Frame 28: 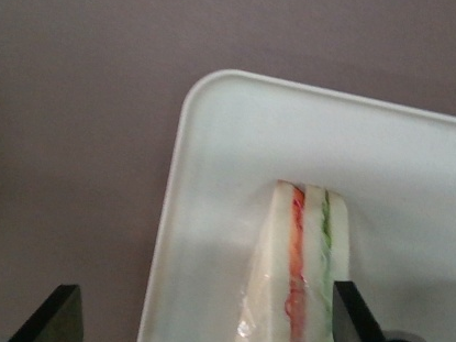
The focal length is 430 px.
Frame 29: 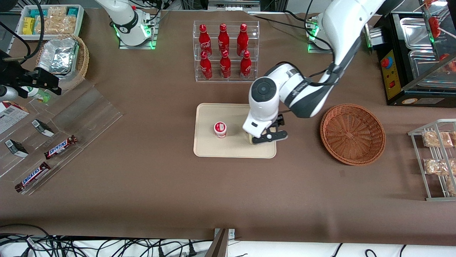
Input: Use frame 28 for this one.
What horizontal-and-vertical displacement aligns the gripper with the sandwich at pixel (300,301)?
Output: Right: 4.8 centimetres / down: 5.1 centimetres.
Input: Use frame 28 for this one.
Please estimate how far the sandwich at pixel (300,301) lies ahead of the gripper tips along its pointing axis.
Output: 6.2 centimetres.
